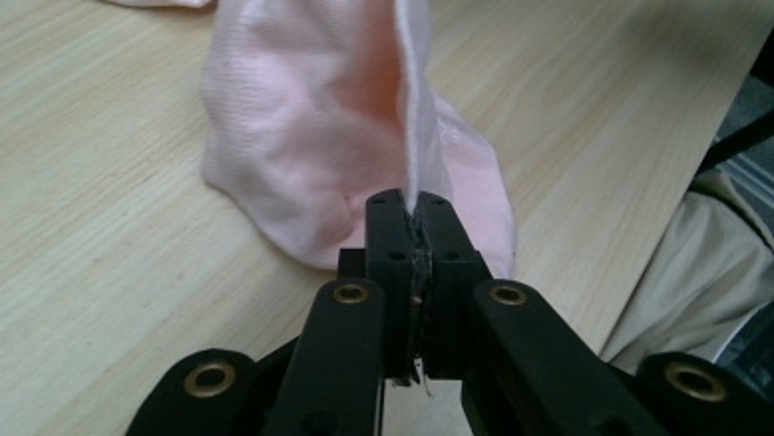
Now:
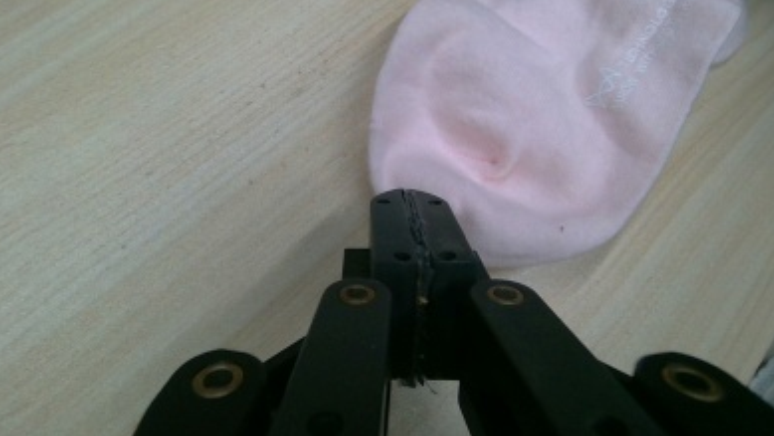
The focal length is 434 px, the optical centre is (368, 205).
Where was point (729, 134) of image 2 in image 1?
[547, 177]
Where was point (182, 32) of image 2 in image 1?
[43, 136]
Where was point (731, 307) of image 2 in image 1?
hidden
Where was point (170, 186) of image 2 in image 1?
[20, 272]
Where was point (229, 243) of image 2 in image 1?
[72, 319]
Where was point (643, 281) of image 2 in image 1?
hidden
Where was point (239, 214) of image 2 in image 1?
[84, 291]
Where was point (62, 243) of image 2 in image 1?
out of view
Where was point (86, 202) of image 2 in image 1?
out of view
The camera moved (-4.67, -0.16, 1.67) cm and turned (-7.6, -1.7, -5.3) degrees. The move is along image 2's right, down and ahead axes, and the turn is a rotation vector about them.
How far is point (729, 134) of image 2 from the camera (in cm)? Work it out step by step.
Same point in image 1: (547, 177)
Lens distortion: small
Corrected for the turn = (547, 177) rotated by (7.6, 1.7, 5.3) degrees = (570, 136)
Parallax in x = 570 - 729 = -159 px
Pixels from centre = 570 - 368 = 202 px
Depth = (focal length * move right - pixels from centre * move ahead) / parallax = (434 * (-4.67) - 202 * 1.67) / (-159) = (-2026.78 - 337.34) / (-159) = -2364.12 / (-159) = 14.9 cm
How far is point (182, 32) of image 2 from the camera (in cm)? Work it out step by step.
Same point in image 1: (43, 136)
Lens distortion: small
Corrected for the turn = (43, 136) rotated by (7.6, 1.7, 5.3) degrees = (62, 48)
Parallax in x = 62 - 182 = -120 px
Pixels from centre = 62 - 368 = -306 px
Depth = (focal length * move right - pixels from centre * move ahead) / parallax = (434 * (-4.67) - (-306) * 1.67) / (-120) = (-2026.78 - (-511.02)) / (-120) = -1515.76 / (-120) = 12.6 cm
